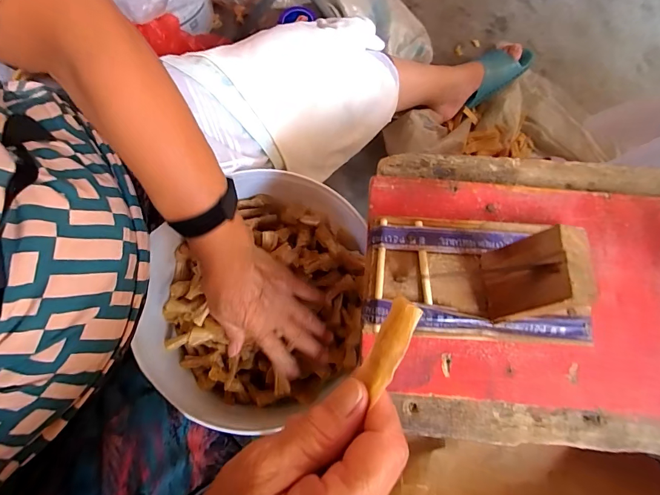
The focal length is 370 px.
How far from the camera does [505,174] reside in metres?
0.321

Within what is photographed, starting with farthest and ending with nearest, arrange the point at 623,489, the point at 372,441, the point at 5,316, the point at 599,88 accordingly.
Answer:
the point at 599,88 → the point at 623,489 → the point at 5,316 → the point at 372,441

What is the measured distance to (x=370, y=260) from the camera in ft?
0.897

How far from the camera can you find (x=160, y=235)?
0.434 metres

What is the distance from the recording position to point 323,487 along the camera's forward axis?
149 mm

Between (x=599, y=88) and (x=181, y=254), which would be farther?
(x=599, y=88)

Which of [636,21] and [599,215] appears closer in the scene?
[599,215]

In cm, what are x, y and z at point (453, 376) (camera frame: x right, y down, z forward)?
(9.0, 9.4, 27.2)

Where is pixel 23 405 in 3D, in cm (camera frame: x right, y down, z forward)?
(-23.1, 12.0, 28.1)

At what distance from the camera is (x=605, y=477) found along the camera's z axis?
0.439 meters

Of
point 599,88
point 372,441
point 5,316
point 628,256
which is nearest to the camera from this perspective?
point 372,441

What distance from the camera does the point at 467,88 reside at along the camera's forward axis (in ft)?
2.444

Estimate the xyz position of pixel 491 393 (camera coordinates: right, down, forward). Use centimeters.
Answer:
(11.7, 10.6, 27.0)

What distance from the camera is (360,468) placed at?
0.151m

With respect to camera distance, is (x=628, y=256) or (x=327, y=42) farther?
(x=327, y=42)

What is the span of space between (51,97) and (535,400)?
489mm

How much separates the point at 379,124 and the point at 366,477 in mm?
585

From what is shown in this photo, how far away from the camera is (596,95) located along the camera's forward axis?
31.88 inches

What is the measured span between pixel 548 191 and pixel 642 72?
2.770ft

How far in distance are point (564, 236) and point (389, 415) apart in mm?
135

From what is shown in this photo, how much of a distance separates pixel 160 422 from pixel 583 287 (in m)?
0.368

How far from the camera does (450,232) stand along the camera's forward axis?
272 mm
